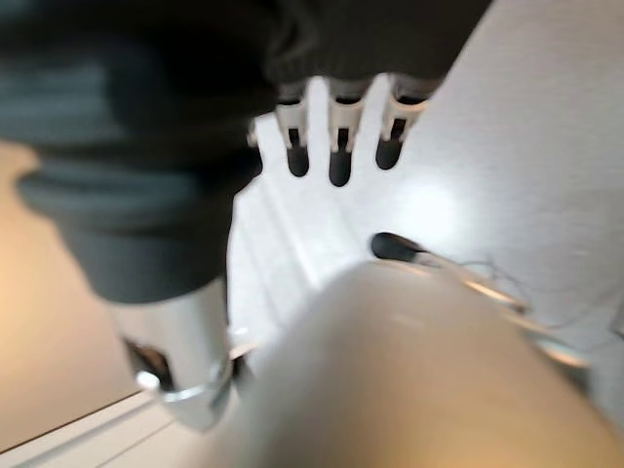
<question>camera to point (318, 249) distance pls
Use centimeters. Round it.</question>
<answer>82</answer>
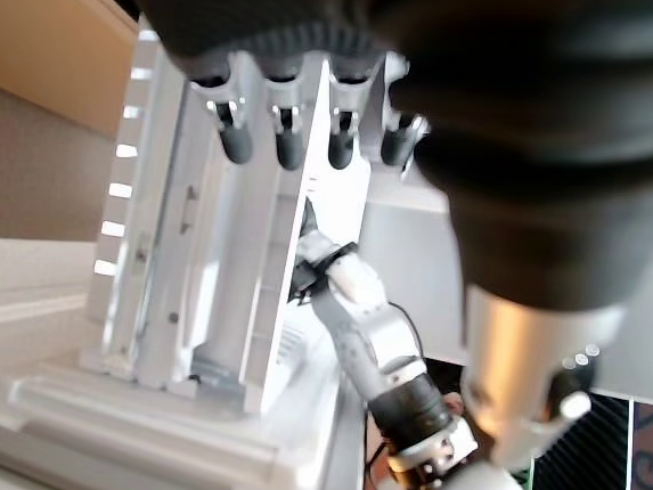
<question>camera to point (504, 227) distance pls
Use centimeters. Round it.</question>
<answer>6</answer>
